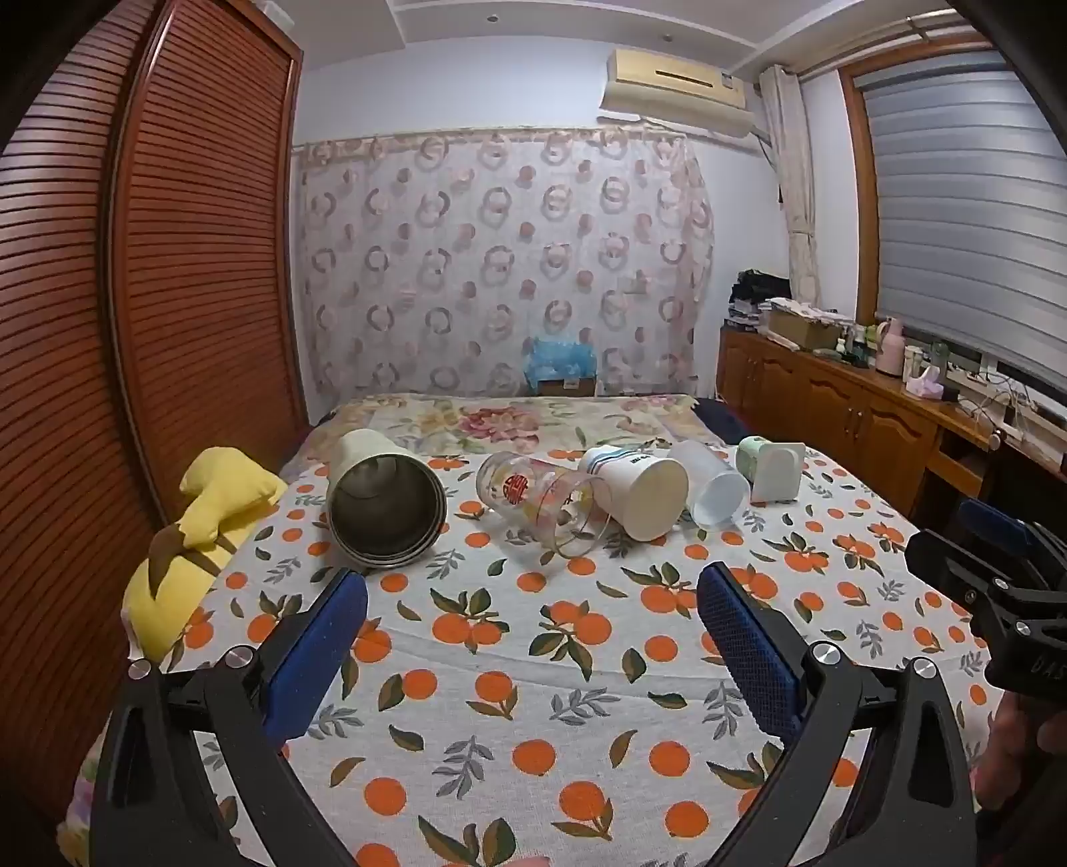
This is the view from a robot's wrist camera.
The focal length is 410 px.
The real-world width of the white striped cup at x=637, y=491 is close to 6 cm.
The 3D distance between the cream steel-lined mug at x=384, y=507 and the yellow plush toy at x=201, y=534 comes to 33 cm.
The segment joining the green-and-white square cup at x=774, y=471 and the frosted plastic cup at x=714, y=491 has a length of 10 cm.
